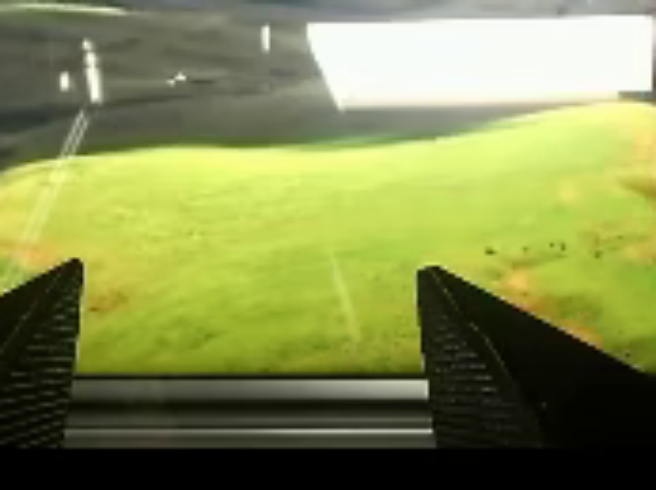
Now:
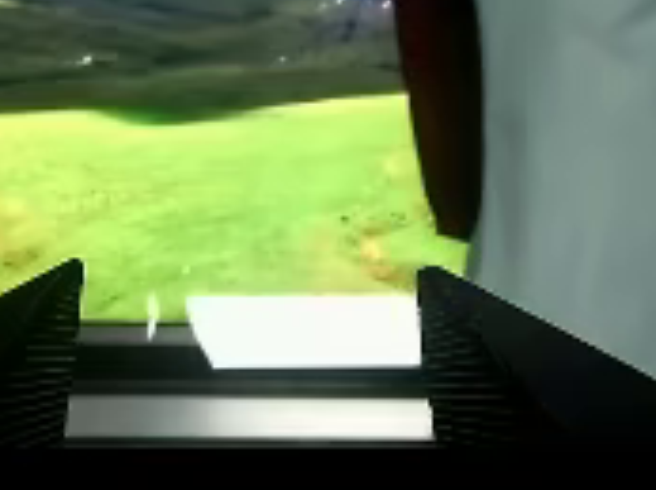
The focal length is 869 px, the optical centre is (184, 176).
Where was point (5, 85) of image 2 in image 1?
[75, 113]
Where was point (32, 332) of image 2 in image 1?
on the gripper
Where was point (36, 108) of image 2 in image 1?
[117, 140]
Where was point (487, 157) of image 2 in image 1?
out of view
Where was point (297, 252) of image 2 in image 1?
hidden
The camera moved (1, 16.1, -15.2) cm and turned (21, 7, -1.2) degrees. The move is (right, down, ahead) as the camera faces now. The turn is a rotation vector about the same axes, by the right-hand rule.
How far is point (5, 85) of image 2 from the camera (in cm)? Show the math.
Match in image 1: (75, 113)
Lens distortion: small
With the camera's turn undone = (75, 113) rotated by (-21, -7, 1.2) degrees = (-45, 438)
Disparity in y = 438 - 85 = 353 px
Pixels from centre = 438 - 176 = 262 px
Depth = (focal length · move down - pixels from centre · move ahead) / disparity = (869 · 16.1 - 262 · (-15.2)) / 353 = (13990.9 - (-3982.4)) / 353 = 17973.3 / 353 = 50.9 cm
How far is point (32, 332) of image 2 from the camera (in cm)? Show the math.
Match in image 1: it moves with the camera, so can't triangulate
Depth ≈ 15.4 cm
